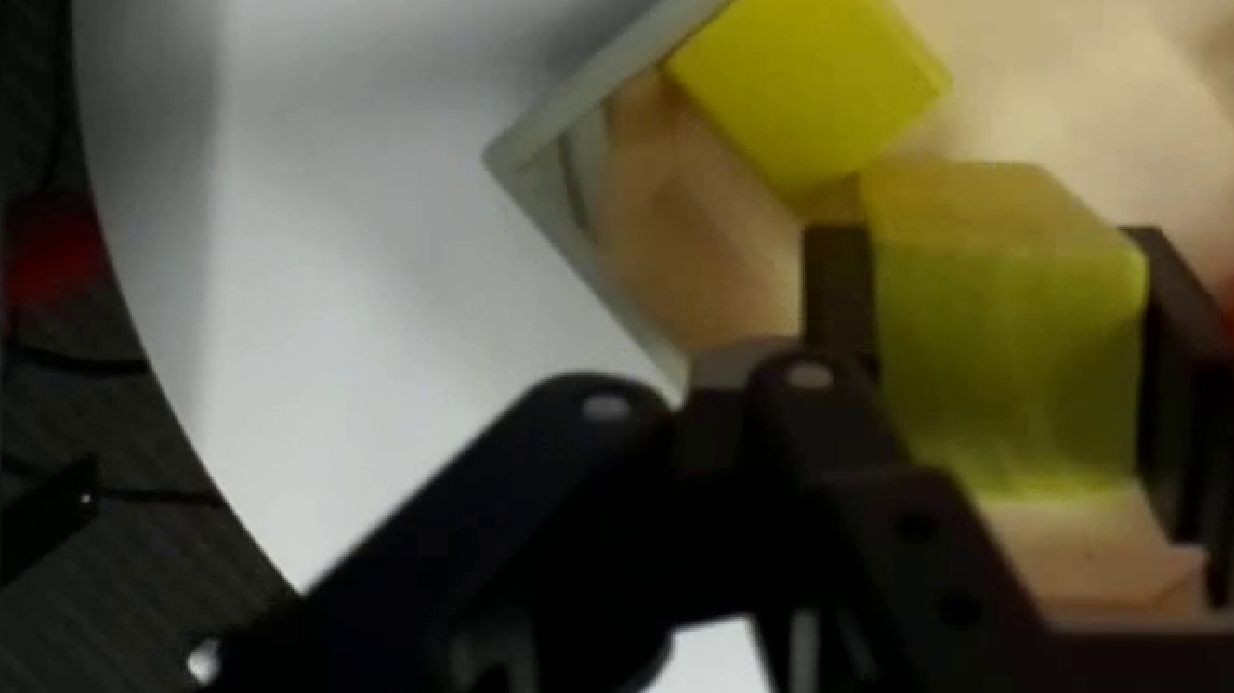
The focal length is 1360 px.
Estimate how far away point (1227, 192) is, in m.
0.219
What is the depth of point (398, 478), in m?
0.247
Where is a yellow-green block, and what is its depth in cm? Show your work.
Position in the image: (811, 75)
Endpoints: (731, 142), (889, 4)
Apparent span = √((889 - 731)² + (142 - 4)²) = 210 px
True span ≈ 3.0 cm
Distance from the camera = focal length · true span / apparent span = 1360 · 3.0 / 210 = 19.4 cm
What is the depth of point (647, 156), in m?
0.218
